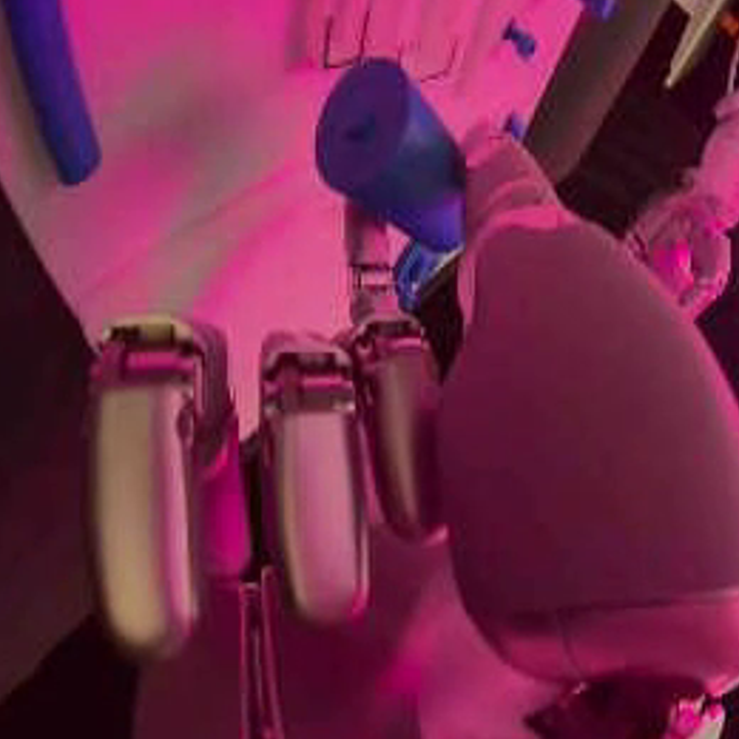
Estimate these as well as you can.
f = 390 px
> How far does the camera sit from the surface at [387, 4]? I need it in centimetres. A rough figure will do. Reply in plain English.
The camera is separated from the surface at [387, 4] by 12 centimetres.
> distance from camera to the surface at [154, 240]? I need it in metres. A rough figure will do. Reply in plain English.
The camera is separated from the surface at [154, 240] by 0.14 metres.
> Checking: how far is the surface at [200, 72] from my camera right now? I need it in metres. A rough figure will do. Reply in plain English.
The surface at [200, 72] is at a depth of 0.11 metres.
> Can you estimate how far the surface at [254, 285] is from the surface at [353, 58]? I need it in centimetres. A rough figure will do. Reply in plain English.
The vector from the surface at [353, 58] to the surface at [254, 285] has a length of 11 centimetres.
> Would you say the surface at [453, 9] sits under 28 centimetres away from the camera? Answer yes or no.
Yes.
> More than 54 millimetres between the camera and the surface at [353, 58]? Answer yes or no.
Yes.
